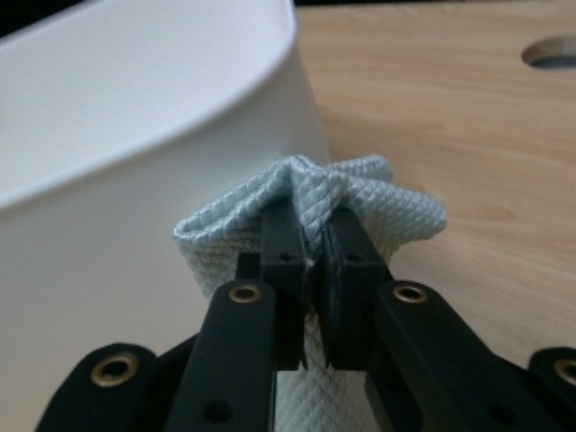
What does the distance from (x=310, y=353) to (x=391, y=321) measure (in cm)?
2.7

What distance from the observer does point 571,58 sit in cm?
29.8

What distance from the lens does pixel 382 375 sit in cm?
7.4

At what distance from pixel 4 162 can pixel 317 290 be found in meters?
0.293

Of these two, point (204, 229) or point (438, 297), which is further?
point (204, 229)

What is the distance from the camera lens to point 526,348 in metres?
0.172

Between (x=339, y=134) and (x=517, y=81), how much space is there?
13.1 cm

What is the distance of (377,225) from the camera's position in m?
0.110

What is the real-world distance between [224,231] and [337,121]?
0.247 metres

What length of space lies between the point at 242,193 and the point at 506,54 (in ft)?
1.016

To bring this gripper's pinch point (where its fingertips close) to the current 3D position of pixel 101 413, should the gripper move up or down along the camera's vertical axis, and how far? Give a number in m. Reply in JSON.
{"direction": "down", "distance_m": 0.019}

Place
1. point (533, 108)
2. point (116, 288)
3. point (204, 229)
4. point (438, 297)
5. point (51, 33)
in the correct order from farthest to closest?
point (533, 108) → point (51, 33) → point (116, 288) → point (204, 229) → point (438, 297)

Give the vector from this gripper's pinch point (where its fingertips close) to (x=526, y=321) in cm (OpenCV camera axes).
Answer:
(10.4, 4.1, 6.7)

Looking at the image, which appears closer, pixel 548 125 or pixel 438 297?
pixel 438 297

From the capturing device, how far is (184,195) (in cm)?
10.2

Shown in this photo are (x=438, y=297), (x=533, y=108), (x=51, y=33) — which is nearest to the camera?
(x=438, y=297)

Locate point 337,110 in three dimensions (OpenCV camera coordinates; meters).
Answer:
(0.041, -0.089, 0.333)

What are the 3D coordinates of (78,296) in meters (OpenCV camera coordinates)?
(-0.065, 0.025, 0.117)

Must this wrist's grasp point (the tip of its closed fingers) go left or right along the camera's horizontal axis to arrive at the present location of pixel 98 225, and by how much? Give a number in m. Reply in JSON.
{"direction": "left", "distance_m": 0.052}

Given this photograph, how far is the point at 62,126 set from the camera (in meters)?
0.267

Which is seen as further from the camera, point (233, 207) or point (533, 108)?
point (533, 108)

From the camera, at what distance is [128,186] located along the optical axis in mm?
96

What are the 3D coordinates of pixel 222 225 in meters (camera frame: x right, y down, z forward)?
(-0.016, 0.002, 0.096)

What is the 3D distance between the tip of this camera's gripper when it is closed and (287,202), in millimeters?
16

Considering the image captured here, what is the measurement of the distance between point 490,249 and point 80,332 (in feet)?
0.637

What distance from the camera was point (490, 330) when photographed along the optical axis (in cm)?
18.1

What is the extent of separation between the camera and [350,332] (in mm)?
78
